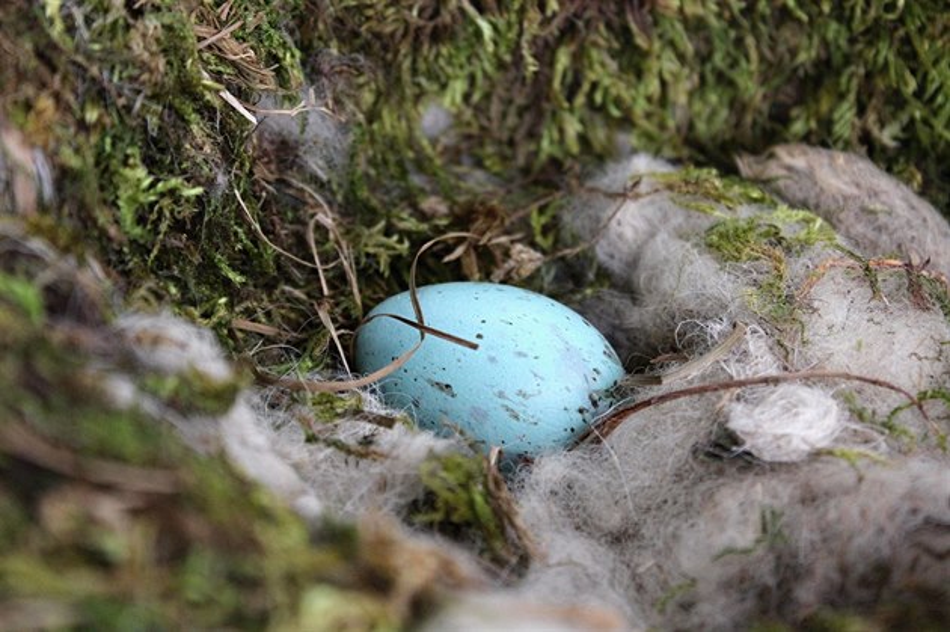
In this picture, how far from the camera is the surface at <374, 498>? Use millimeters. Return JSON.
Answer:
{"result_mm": 123}
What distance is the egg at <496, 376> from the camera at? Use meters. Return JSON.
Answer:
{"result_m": 0.138}
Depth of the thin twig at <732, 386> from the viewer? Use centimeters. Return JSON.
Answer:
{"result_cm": 13.0}
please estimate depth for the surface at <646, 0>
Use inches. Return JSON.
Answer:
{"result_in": 6.7}
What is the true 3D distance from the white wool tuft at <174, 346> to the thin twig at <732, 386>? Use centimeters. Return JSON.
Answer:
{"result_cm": 5.0}
